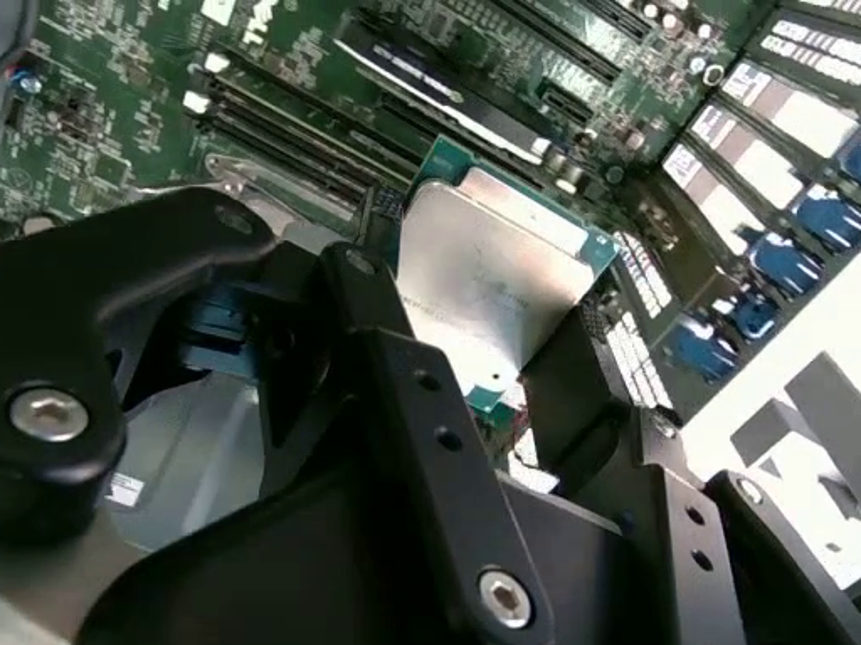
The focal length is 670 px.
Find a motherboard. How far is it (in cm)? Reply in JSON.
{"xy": [330, 94], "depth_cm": 31.1}
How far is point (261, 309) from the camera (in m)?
0.11
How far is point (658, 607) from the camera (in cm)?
8.2
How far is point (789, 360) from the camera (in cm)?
21.7
